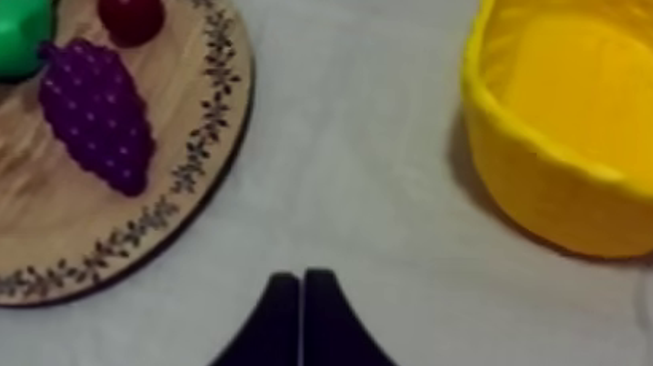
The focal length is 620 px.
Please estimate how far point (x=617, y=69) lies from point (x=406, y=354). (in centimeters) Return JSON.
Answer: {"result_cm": 26.2}
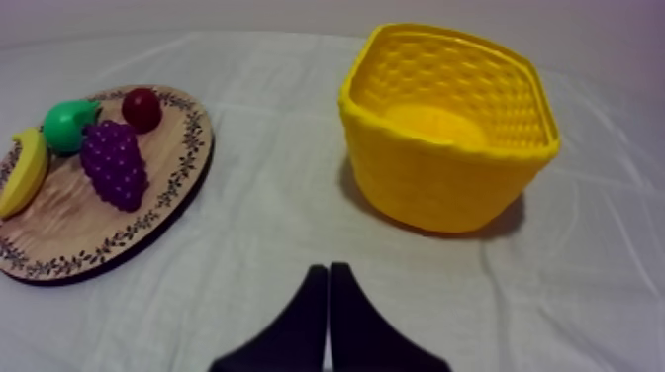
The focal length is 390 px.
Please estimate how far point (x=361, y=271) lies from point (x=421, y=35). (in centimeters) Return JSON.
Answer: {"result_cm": 27.3}
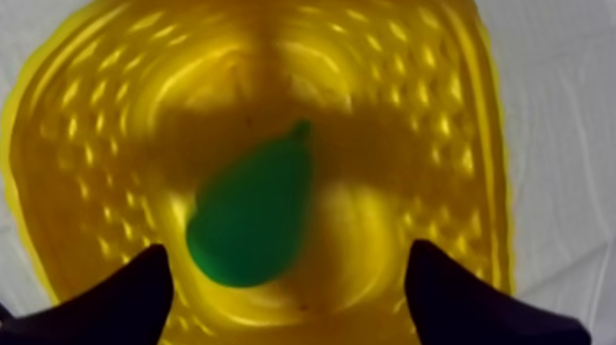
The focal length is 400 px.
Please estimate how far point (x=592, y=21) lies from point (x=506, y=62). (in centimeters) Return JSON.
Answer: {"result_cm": 9.3}
